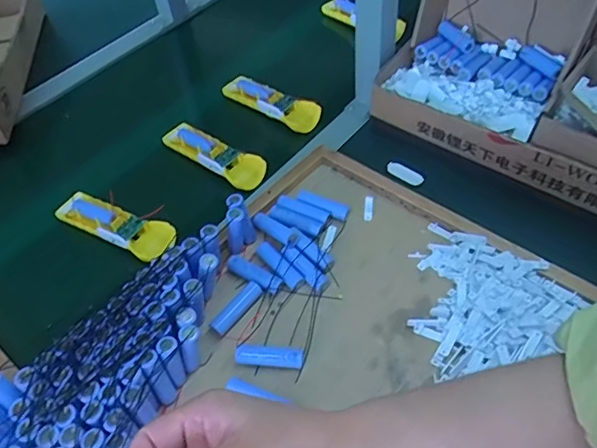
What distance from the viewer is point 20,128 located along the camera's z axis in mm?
911

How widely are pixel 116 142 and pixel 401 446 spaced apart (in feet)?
2.97

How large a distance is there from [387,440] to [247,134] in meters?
0.86

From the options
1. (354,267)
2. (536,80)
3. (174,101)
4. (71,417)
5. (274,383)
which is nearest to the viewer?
(71,417)

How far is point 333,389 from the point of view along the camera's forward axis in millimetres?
484

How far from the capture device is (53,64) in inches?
37.37

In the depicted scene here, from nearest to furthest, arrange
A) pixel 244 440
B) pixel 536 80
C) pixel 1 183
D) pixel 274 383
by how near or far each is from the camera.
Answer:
pixel 244 440, pixel 274 383, pixel 536 80, pixel 1 183

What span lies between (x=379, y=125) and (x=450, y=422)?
1.539 ft

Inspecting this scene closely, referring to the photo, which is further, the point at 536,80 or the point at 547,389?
the point at 536,80

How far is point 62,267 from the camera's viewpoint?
102.4 cm

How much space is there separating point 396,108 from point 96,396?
0.47m

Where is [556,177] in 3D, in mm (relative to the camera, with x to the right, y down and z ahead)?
(285, -51, 563)

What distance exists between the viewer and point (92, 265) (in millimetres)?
1041

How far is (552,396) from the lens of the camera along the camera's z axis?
32.3 cm

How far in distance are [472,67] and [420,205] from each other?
0.667 feet

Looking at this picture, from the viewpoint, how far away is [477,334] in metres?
0.49

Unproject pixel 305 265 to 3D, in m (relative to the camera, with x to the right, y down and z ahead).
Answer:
(0.008, 0.045, 0.551)

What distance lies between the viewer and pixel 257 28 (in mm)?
1084

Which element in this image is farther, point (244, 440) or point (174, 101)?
point (174, 101)

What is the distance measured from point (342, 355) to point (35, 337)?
0.78 meters

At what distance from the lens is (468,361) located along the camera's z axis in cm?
48.0

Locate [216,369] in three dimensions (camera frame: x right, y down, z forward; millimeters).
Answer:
(-79, 141, 495)
